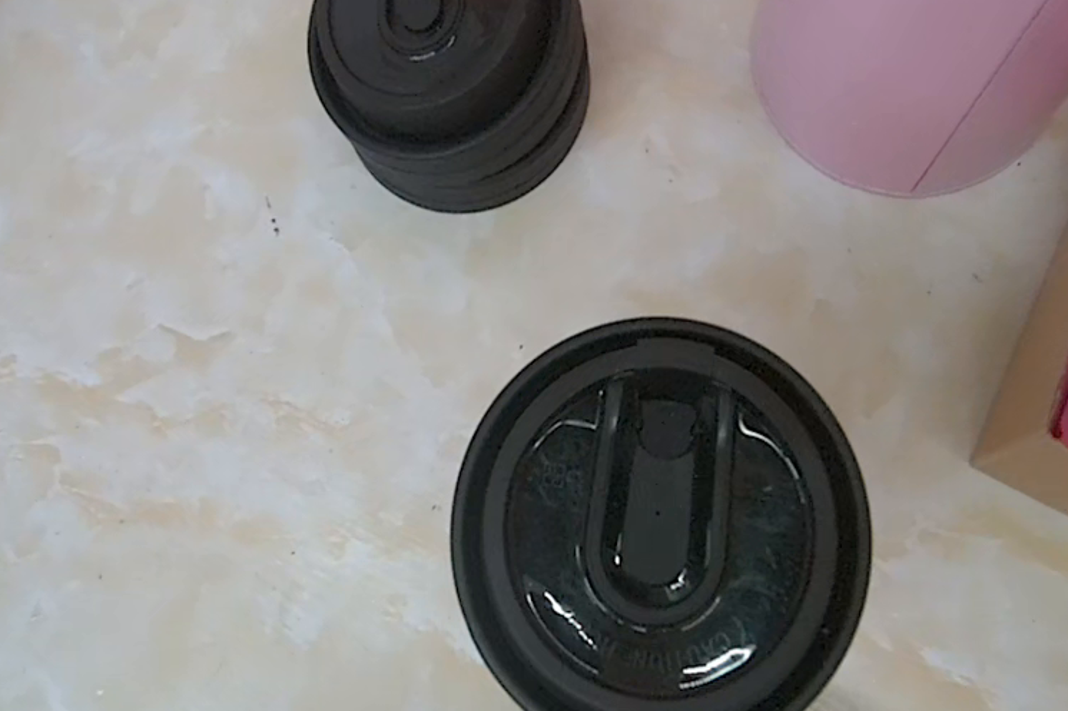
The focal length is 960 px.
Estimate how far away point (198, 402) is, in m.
0.338
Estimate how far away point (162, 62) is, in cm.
36.4
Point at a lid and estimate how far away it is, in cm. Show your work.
Pixel: (662, 495)
Edge pixels: (453, 542), (869, 542)
Apparent size = 869 − 453 = 416 px
Physical size ≈ 8.7 cm
Distance from the camera = focal length × physical size ÷ apparent size = 960 × 8.7 ÷ 416 = 20.1 cm
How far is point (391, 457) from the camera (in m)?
0.328
